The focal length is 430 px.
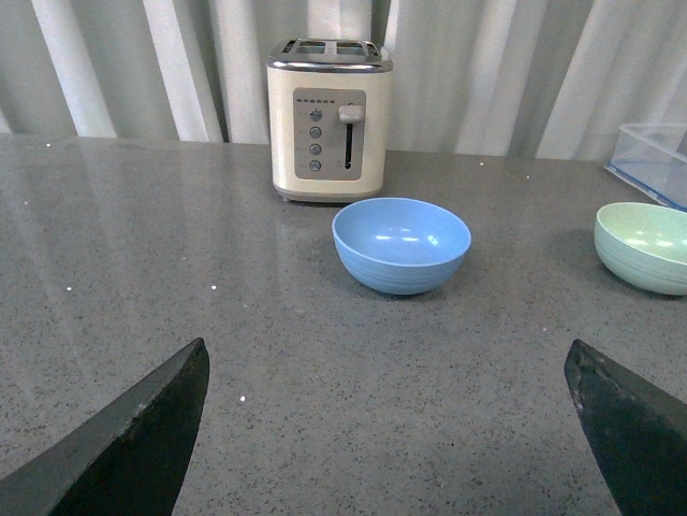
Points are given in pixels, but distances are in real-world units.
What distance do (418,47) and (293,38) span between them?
20.1cm

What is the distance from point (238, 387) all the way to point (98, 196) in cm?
43.3

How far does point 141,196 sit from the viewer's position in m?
0.61

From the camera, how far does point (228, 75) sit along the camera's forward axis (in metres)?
0.73

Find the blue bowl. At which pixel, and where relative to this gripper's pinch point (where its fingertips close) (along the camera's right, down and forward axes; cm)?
(399,243), offset (5.6, -4.5, 38.7)

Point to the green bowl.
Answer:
(646, 245)

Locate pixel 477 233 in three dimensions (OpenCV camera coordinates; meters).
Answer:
(0.170, -0.039, 0.543)

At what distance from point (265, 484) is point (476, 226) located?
41.6 cm

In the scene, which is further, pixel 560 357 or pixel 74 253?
pixel 74 253

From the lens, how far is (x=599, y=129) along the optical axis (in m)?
0.77

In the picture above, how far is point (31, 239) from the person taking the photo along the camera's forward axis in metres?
0.50

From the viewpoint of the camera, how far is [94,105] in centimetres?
77.5

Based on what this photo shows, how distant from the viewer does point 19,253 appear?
1.550 feet

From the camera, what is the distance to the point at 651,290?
43.7 centimetres

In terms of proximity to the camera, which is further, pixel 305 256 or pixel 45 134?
pixel 45 134

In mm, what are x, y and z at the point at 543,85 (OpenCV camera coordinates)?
(351, -313, 744)

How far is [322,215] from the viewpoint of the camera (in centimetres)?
57.5

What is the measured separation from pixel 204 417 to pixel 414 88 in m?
0.63

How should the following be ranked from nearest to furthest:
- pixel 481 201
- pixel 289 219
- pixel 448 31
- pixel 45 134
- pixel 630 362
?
pixel 630 362 → pixel 289 219 → pixel 481 201 → pixel 448 31 → pixel 45 134
